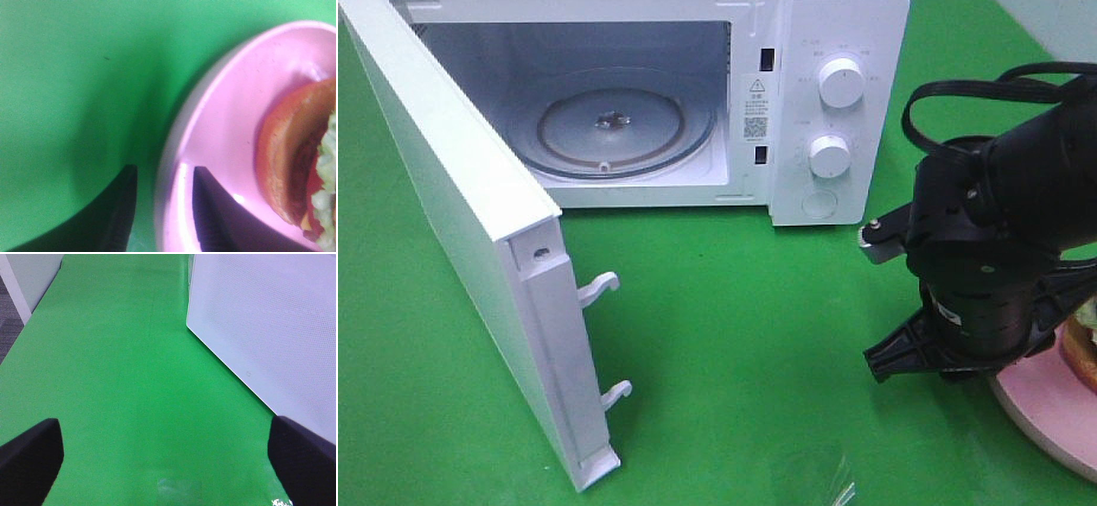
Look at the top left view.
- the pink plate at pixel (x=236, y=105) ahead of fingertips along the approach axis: 0.034 metres
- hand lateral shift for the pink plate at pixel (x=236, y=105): right by 0.038 metres
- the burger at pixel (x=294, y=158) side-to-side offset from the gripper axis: right by 0.071 metres
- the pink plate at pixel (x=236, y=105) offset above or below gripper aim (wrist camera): up by 0.027 metres
